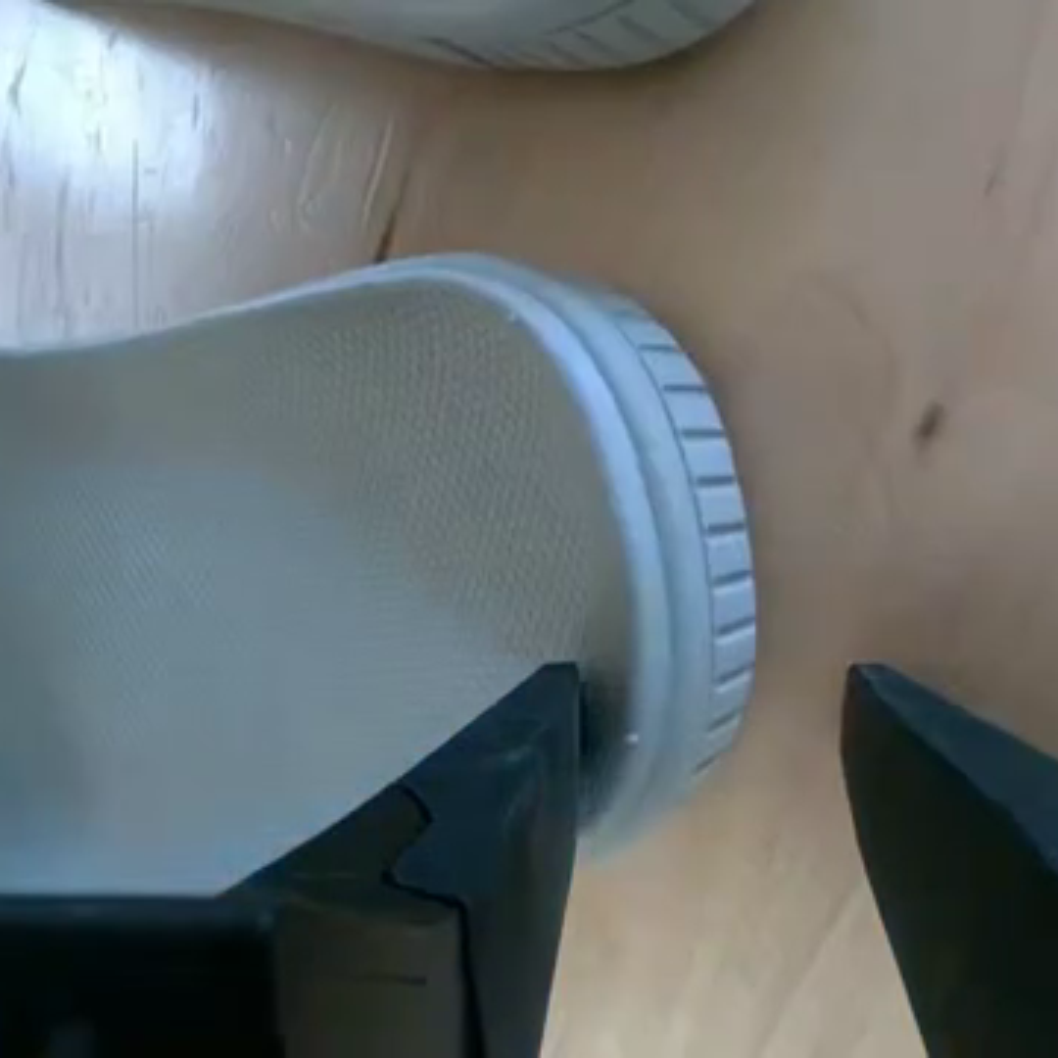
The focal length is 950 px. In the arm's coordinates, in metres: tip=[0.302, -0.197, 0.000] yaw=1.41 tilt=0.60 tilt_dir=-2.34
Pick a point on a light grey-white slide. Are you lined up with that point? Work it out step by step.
Light grey-white slide: at (210, 562)
Where the gripper would land if lowered vertically: (687, 705)
Error right in the image ≈ -0.075 m
Error up in the image ≈ 0.015 m
Image right, in the arm's axes = (cos(yaw), sin(yaw)) = (cos(1.41), sin(1.41)) = (0.160, 0.987)
Image up, in the arm's axes = (-sin(yaw), cos(yaw)) = (-0.987, 0.160)
Move = error right × image right + error up × image up = -0.075 × (0.160, 0.987) + 0.015 × (-0.987, 0.160) = (-0.027, -0.072) m
Target = tip + move = (0.302, -0.197) + (-0.027, -0.072) = (0.275, -0.269) m
Distance to move = √((-0.027)² + (-0.072)²) = 0.077 m
Lined up (within 0.02 m)? 0.077 ≥ 0.02, so no
